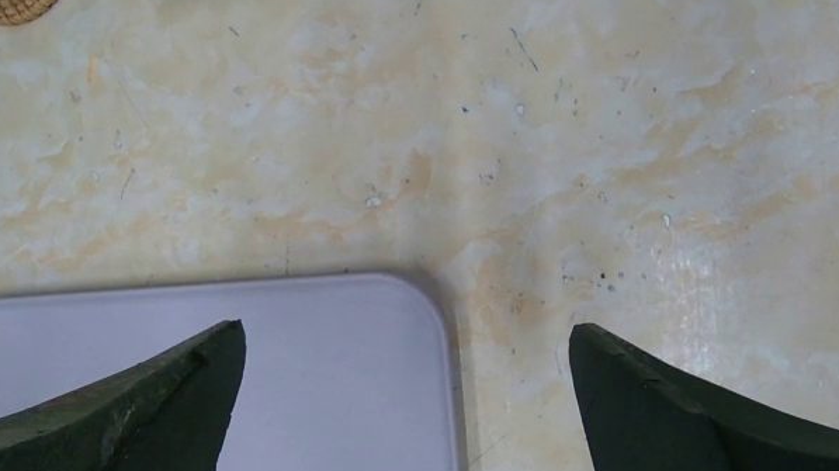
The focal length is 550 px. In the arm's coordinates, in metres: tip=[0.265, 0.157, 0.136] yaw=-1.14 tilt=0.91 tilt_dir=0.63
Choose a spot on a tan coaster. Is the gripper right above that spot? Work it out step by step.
Tan coaster: pixel (17, 2)
Going straight down, the gripper lands at: (471, 306)
Offset right in the picture ~ -0.259 m
Offset up in the picture ~ 0.169 m
Picture right, in the arm's axes = (cos(yaw), sin(yaw)) = (cos(-1.14), sin(-1.14)) = (0.418, -0.909)
Picture up, in the arm's axes = (-sin(yaw), cos(yaw)) = (0.909, 0.418)
Move = offset right * picture right + offset up * picture up = -0.259 * (0.418, -0.909) + 0.169 * (0.909, 0.418) = (0.045, 0.306) m
New position = tip + move = (0.265, 0.157) + (0.045, 0.306) = (0.310, 0.463) m
Length of the move = sqrt(0.045**2 + 0.306**2) = 0.309 m
Lined up (within 0.02 m)? 0.309 >= 0.02, so no
